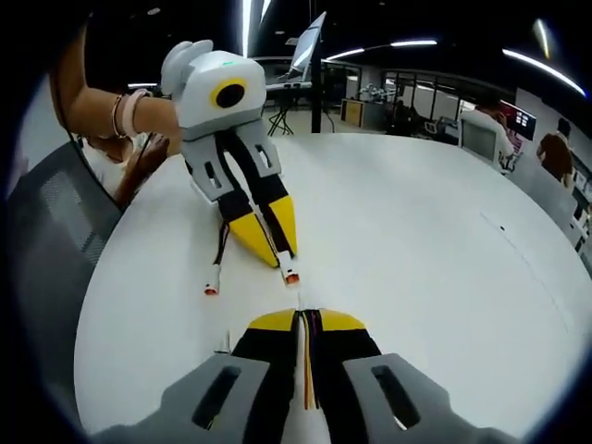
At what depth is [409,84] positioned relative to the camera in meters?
3.823

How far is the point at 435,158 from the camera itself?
0.444 metres

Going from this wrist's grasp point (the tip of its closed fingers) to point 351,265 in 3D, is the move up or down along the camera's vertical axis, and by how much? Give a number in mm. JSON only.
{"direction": "up", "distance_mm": 20}

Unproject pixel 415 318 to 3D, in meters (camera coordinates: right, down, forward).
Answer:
(0.087, 0.072, 0.119)

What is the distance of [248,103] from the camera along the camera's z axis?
13.2 cm

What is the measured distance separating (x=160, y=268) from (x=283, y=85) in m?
0.502

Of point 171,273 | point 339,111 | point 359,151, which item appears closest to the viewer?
point 171,273

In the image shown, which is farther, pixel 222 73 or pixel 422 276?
pixel 422 276

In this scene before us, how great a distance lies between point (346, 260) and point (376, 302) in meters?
0.047

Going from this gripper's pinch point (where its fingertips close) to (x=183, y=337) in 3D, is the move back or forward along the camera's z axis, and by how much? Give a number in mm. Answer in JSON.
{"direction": "back", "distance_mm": 23}

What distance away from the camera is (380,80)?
14.420 ft

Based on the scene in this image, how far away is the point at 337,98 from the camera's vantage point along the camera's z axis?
15.860 feet

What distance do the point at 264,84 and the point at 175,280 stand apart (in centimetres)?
18.4

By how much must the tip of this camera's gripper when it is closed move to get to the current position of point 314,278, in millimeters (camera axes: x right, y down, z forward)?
(-1, -12, 25)

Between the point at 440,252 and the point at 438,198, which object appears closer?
the point at 440,252

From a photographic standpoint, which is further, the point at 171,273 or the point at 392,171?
the point at 392,171

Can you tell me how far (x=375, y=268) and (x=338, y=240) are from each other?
0.150 feet

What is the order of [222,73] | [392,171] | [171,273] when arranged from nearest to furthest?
[222,73] → [171,273] → [392,171]

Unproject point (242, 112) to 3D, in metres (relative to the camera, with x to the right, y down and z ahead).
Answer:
(-0.050, -0.094, 0.139)

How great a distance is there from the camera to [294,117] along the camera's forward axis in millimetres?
3765

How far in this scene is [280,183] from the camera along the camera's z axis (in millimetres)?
166

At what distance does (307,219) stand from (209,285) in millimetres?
121

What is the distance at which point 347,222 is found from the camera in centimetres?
21.0

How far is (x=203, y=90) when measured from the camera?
99 mm

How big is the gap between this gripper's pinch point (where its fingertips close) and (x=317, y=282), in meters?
0.024

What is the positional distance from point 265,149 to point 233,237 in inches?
3.59

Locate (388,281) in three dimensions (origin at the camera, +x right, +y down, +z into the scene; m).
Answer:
(0.072, 0.048, 0.148)
